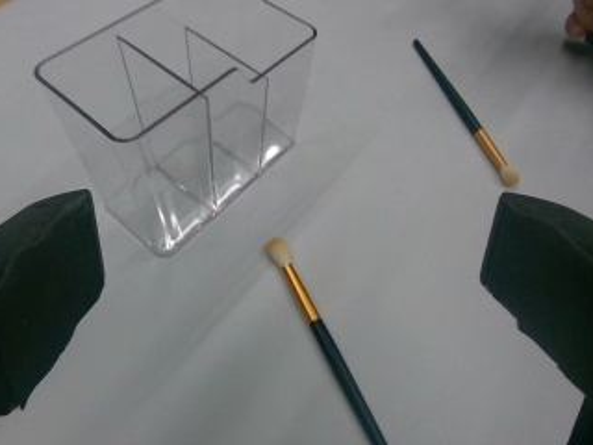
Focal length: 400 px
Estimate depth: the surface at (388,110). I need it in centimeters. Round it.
It's roughly 32 cm from the lens.

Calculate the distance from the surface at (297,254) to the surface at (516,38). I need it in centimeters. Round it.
The distance is about 31 cm.

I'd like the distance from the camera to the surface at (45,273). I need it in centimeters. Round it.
Roughly 7 cm.

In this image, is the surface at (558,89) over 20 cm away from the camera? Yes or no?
Yes

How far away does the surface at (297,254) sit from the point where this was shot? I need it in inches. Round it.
Roughly 10 in.

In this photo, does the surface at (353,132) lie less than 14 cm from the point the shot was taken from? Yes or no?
No

